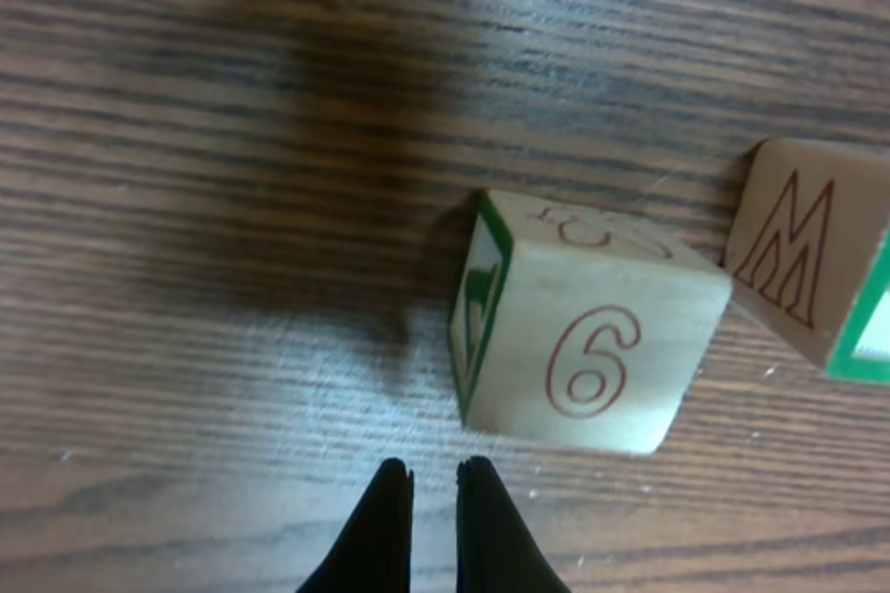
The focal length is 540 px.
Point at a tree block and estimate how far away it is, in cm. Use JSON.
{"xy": [841, 239], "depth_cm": 7.3}
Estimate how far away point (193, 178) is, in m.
0.090
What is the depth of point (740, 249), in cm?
9.4
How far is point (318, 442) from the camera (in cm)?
11.3
